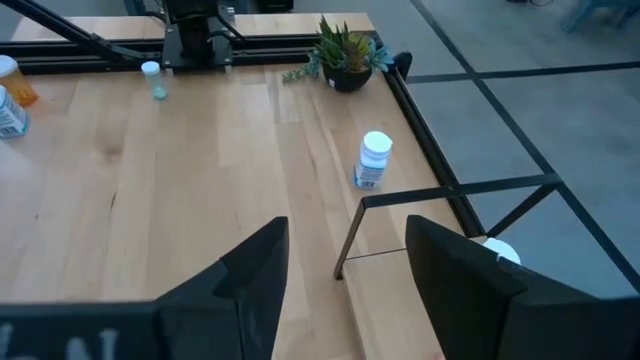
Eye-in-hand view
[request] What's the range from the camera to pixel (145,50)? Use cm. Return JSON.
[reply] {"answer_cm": 63.3}
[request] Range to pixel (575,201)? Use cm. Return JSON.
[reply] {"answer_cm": 163.7}
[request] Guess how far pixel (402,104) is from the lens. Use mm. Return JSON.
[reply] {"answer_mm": 614}
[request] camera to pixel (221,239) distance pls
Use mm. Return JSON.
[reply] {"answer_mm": 428}
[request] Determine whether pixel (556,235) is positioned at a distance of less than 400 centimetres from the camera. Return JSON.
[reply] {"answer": true}
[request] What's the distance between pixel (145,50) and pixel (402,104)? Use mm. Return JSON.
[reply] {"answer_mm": 514}
